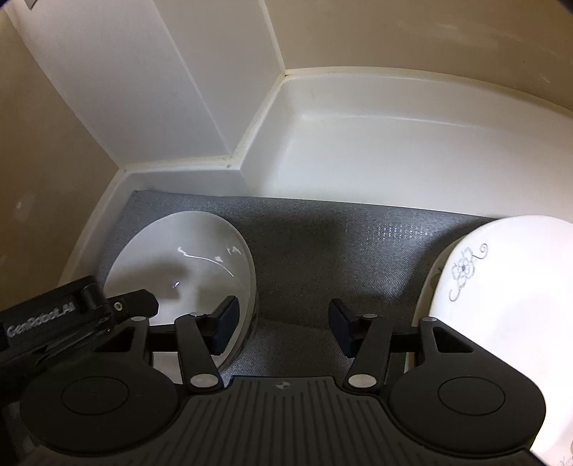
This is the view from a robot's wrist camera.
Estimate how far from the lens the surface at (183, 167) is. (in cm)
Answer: 23.6
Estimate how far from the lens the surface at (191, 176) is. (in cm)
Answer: 24.3
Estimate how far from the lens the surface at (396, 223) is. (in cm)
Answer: 19.7
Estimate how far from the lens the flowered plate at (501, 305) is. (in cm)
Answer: 13.2
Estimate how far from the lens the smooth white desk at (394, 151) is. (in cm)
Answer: 24.4
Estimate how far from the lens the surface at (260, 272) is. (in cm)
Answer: 20.5
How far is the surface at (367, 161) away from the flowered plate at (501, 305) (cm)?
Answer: 18.0
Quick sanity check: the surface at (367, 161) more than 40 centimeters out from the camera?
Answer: no
